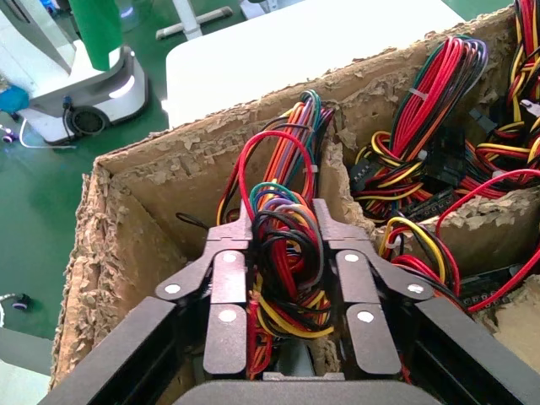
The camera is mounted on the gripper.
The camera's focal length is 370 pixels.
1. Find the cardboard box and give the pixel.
x=135, y=211
